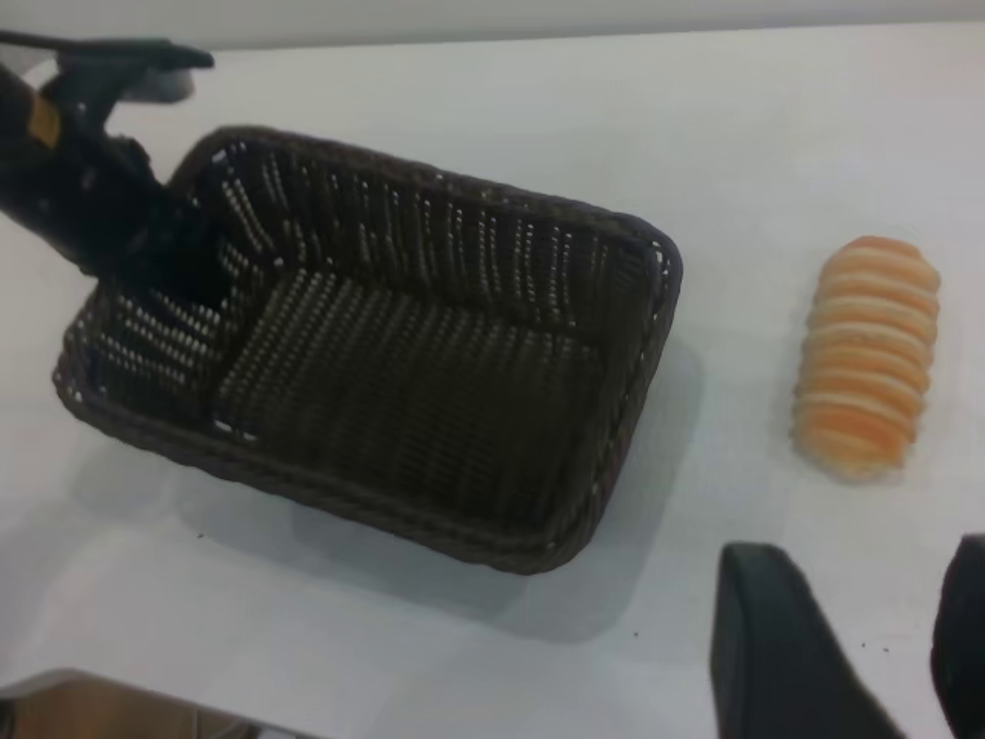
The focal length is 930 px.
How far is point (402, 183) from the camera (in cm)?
52.5
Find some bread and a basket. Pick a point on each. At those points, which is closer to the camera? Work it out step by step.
Bread: at (865, 354), depth ~ 47.8 cm
Basket: at (433, 248), depth ~ 55.7 cm
Depths: 47.8 < 55.7
Closer: bread
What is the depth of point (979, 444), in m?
0.48
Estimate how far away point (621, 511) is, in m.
0.51
